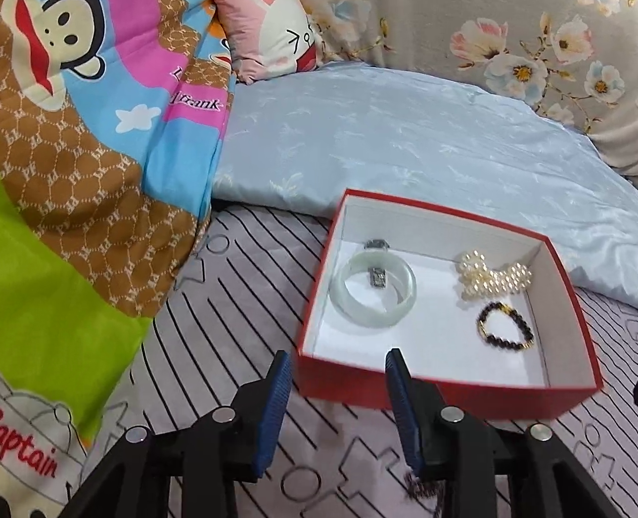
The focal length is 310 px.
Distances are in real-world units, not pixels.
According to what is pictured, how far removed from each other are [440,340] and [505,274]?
0.114 meters

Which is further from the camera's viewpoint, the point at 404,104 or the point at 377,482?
the point at 404,104

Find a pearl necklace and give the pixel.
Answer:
(492, 275)

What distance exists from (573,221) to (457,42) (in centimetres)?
72.3

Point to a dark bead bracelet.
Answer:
[504, 323]

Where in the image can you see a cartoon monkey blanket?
[64, 154]

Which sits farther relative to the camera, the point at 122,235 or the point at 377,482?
the point at 122,235

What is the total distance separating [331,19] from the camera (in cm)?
76.4

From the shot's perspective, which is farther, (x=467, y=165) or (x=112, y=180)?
(x=467, y=165)

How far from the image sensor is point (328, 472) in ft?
0.533

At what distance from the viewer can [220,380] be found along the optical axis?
20.3 cm

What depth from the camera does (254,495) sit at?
0.147 metres

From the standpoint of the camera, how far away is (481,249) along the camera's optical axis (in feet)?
0.957

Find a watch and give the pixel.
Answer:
(376,245)

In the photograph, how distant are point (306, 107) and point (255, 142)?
0.609ft

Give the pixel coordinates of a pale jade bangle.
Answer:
(372,294)

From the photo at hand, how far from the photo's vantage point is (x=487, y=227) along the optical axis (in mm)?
275

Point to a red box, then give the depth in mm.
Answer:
[495,399], 156 mm

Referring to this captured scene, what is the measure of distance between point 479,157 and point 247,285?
42.9cm

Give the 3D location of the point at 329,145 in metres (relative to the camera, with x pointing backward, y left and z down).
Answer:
(-0.406, -0.013, -0.160)

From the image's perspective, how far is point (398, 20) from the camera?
2.333 ft

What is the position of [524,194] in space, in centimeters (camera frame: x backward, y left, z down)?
(-38.1, -31.2, -10.5)

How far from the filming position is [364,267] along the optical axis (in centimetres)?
28.5
